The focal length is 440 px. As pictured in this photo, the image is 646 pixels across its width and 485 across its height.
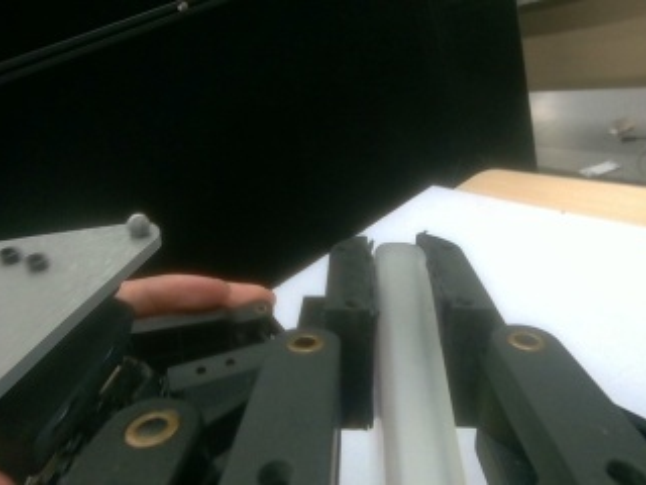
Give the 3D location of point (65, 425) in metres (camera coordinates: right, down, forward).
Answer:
(-0.066, 0.047, 0.118)

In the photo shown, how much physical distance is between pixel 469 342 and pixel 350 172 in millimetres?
1267

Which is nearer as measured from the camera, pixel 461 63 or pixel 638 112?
pixel 461 63

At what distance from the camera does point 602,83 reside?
4.943ft

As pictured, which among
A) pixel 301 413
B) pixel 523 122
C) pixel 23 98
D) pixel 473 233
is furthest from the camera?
pixel 523 122

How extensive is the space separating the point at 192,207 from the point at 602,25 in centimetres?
144.2

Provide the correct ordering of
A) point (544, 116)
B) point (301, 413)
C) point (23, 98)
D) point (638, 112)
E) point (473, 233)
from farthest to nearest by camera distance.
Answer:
point (544, 116) → point (638, 112) → point (23, 98) → point (473, 233) → point (301, 413)

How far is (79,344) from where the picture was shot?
127 mm

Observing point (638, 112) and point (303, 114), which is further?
point (638, 112)

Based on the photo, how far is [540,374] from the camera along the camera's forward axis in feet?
0.195

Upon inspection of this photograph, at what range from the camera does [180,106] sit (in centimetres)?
104.7

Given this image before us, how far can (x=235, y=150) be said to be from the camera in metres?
1.103

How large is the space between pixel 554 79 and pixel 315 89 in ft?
3.405

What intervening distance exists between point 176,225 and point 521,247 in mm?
805

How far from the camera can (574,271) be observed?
0.340 m

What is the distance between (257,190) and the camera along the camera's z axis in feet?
3.713

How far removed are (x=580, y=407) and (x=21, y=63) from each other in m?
1.122

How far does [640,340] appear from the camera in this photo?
0.263 m

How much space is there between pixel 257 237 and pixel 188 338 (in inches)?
38.30

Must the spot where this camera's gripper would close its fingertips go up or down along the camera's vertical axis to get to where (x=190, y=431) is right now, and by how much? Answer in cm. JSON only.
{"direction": "down", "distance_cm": 1.7}

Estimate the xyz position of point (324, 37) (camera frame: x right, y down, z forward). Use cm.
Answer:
(0.5, -58.1, 124.3)

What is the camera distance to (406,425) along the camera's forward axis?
6.5 centimetres

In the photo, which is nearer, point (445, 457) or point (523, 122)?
point (445, 457)

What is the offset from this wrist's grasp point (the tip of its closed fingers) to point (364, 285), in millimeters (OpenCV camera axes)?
(-9, 2, -26)

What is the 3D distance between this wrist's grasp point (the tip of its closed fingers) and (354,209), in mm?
1242

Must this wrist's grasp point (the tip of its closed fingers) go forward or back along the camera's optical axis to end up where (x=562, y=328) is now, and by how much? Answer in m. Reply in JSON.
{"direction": "forward", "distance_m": 0.186}

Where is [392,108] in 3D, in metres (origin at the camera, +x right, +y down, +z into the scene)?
(0.224, -0.428, 1.387)
